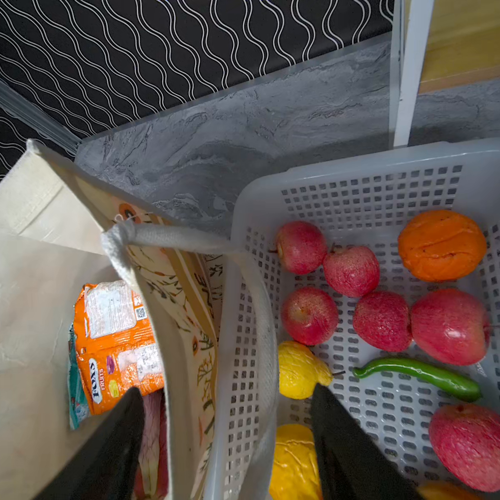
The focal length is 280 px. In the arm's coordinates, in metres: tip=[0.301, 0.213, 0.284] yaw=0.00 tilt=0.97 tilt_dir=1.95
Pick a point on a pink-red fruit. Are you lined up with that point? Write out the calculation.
Pink-red fruit: pixel (381, 320)
Going straight down, the gripper lands at: (334, 379)
Offset right in the picture: about 0.055 m
Offset up in the picture: about 0.049 m
Picture right, in the arm's axes = (cos(yaw), sin(yaw)) = (cos(0.00), sin(0.00)) = (1.000, 0.000)
Picture up, in the arm's axes = (-sin(yaw), cos(yaw)) = (0.000, 1.000)
Move = offset right * picture right + offset up * picture up = 0.055 * (1.000, 0.000) + 0.049 * (0.000, 1.000) = (0.055, 0.049) m
New position = tip + move = (0.301, 0.213) + (0.055, 0.049) = (0.356, 0.262) m
Length of the move = sqrt(0.055^2 + 0.049^2) = 0.074 m
Lined up (within 0.02 m)? 0.074 >= 0.02, so no
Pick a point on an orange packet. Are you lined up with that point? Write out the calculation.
Orange packet: pixel (120, 363)
Going straight down, the gripper lands at: (334, 379)
Offset right in the picture: about -0.194 m
Offset up in the picture: about 0.016 m
Picture right, in the arm's axes = (cos(yaw), sin(yaw)) = (cos(0.00), sin(0.00)) = (1.000, 0.000)
Picture up, in the arm's axes = (-sin(yaw), cos(yaw)) = (0.000, 1.000)
Move = offset right * picture right + offset up * picture up = -0.194 * (1.000, 0.000) + 0.016 * (0.000, 1.000) = (-0.194, 0.016) m
New position = tip + move = (0.301, 0.213) + (-0.194, 0.016) = (0.107, 0.229) m
Length of the move = sqrt((-0.194)^2 + 0.016^2) = 0.195 m
Lined up (within 0.02 m)? 0.195 >= 0.02, so no
